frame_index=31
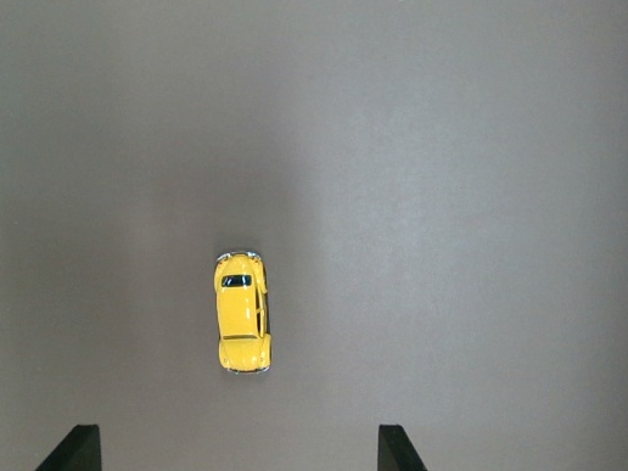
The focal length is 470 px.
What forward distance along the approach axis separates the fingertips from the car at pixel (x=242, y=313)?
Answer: 24.4cm
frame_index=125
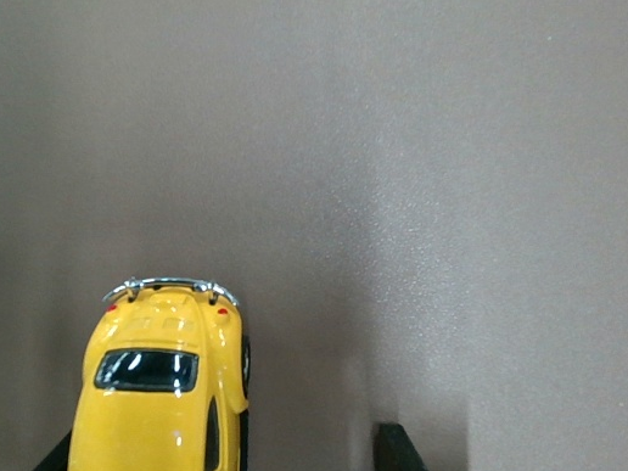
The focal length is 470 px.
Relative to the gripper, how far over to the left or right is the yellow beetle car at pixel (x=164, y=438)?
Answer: 1.3cm to the left
